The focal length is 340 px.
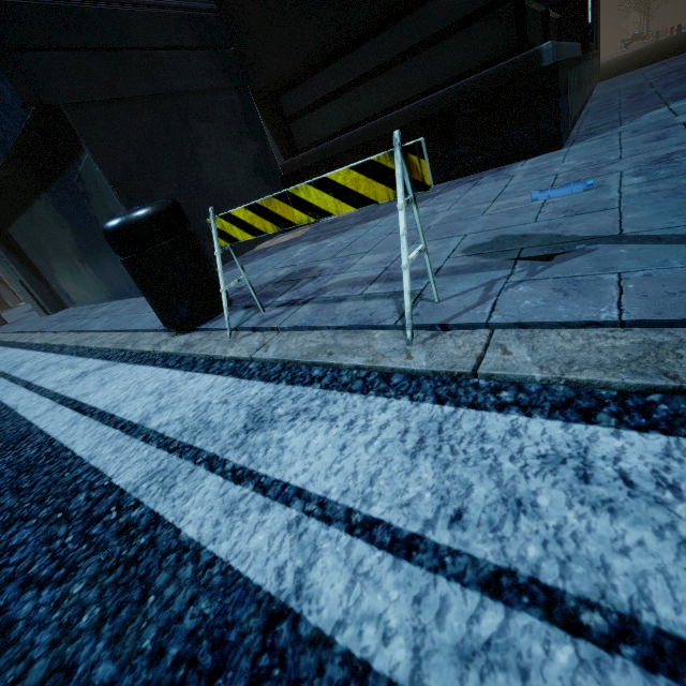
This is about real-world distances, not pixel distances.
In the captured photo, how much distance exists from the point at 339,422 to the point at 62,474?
1.38 meters

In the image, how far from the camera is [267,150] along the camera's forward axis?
18.6 feet

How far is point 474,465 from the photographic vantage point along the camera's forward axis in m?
0.90

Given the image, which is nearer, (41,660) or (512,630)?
(512,630)

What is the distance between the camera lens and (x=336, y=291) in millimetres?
2324

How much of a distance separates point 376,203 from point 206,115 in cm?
466

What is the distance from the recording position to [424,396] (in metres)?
1.24

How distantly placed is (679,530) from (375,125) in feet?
17.2

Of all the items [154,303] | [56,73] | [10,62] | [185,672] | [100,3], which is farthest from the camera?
[100,3]

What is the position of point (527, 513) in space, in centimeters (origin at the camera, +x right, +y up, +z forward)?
(41, -38, 75)

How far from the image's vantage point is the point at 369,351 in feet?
5.07

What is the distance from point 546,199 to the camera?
2439mm

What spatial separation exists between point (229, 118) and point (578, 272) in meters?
5.47

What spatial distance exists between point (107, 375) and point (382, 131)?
174 inches

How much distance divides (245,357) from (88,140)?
3.65 meters

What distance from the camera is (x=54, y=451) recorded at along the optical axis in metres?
1.83

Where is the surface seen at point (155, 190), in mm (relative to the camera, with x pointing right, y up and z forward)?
(-2347, 1917, 4305)

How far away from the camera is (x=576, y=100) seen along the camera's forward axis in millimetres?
4961

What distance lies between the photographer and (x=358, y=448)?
109cm

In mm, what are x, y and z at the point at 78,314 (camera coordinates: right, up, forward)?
(-4616, 496, 5992)

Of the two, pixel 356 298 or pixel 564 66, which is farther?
pixel 564 66

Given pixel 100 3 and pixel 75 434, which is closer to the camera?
pixel 75 434

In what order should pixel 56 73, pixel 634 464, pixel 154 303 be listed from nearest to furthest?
pixel 634 464
pixel 154 303
pixel 56 73
